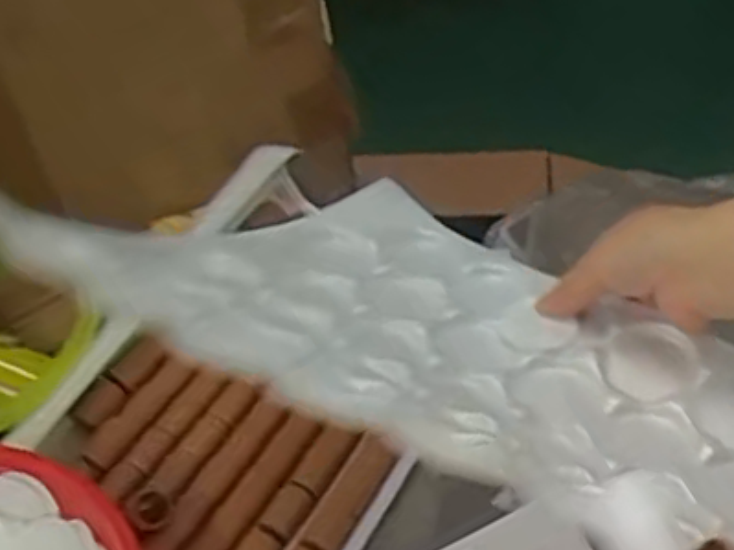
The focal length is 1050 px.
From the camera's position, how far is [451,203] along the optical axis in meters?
1.472

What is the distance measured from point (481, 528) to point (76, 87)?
49.0cm

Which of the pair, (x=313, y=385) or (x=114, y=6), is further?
(x=114, y=6)

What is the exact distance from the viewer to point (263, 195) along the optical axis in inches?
34.38

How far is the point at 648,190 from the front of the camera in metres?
1.149

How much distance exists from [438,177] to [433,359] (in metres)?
0.938

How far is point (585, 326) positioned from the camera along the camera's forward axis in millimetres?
591

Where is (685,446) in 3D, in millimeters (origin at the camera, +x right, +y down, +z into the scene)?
(162, 87, 516)

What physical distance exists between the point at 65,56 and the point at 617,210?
0.548 m

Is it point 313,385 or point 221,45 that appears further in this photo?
point 221,45

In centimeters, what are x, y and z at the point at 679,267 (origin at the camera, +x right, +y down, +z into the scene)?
(15.9, -0.4, 52.0)

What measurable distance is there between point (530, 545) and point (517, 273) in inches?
6.81

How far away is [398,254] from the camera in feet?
2.183

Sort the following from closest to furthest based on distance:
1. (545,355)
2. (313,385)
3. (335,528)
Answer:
(313,385)
(545,355)
(335,528)

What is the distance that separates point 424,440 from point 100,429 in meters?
0.384

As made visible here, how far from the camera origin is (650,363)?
1.852 ft

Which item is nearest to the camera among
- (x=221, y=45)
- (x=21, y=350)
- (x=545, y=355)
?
(x=545, y=355)

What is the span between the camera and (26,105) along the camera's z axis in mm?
892

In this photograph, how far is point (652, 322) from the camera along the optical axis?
0.579 meters

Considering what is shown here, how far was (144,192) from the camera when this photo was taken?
102.3 centimetres

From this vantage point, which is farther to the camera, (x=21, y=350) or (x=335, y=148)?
(x=335, y=148)

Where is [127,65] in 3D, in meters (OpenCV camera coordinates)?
(-0.186, -0.164, 0.871)

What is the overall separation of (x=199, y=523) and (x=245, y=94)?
35.6 centimetres
